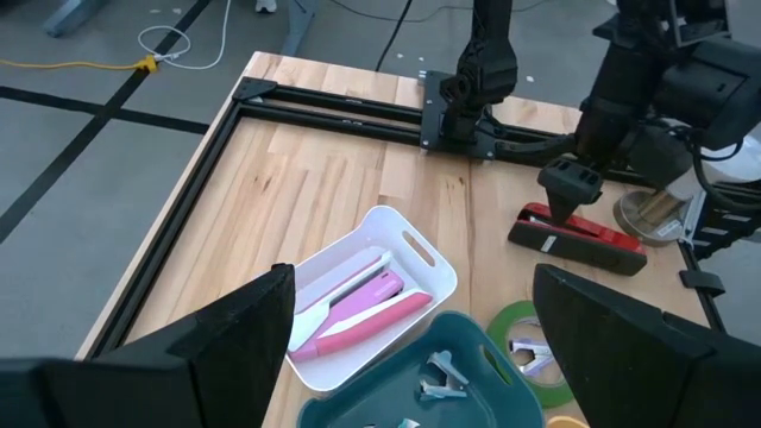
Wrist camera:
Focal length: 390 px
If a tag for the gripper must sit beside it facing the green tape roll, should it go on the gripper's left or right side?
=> right
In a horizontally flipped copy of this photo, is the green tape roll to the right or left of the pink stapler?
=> left
